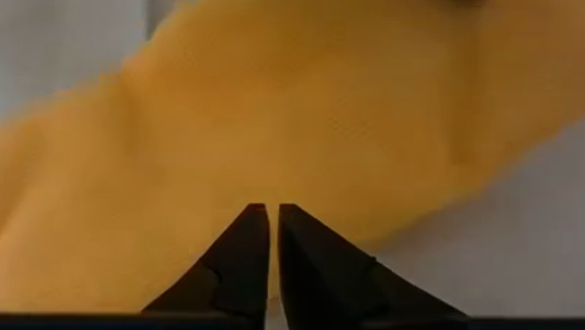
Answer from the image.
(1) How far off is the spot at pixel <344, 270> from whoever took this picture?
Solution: Approximately 7.4 cm
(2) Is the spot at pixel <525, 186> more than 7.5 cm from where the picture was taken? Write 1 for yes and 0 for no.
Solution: 1
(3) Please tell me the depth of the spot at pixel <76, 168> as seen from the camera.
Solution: Approximately 15.7 cm
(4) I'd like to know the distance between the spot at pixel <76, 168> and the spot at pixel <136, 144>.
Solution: Approximately 2.3 cm
